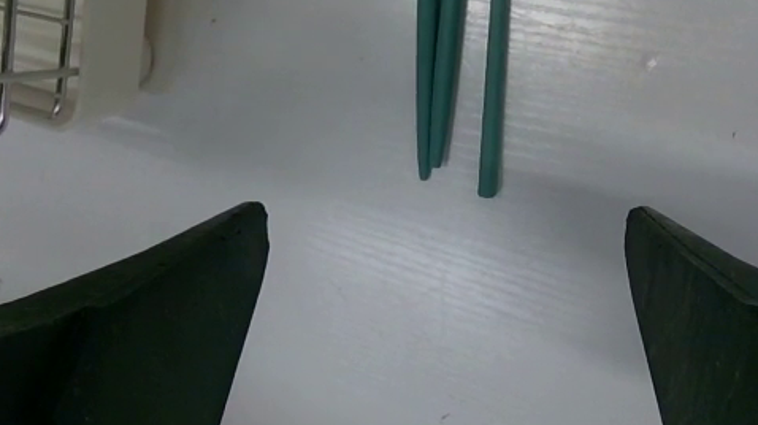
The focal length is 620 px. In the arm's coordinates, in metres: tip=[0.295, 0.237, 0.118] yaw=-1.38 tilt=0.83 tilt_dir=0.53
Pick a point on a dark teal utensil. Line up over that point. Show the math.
Dark teal utensil: pixel (490, 168)
Going straight down, the gripper lands at: (545, 164)
Gap right in the image ≈ -0.022 m
Gap up in the image ≈ -0.003 m
Image right, in the arm's axes = (cos(yaw), sin(yaw)) = (cos(-1.38), sin(-1.38)) = (0.190, -0.982)
Image up, in the arm's axes = (-sin(yaw), cos(yaw)) = (0.982, 0.190)
Move = gap right × image right + gap up × image up = -0.022 × (0.190, -0.982) + (-0.003) × (0.982, 0.190) = (-0.007, 0.021) m
Goal = tip + move = (0.295, 0.237) + (-0.007, 0.021) = (0.288, 0.258) m
Distance to move = √((-0.007)² + 0.021²) = 0.022 m
Lined up before the move (within 0.02 m)? 0.022 ≥ 0.02, so no
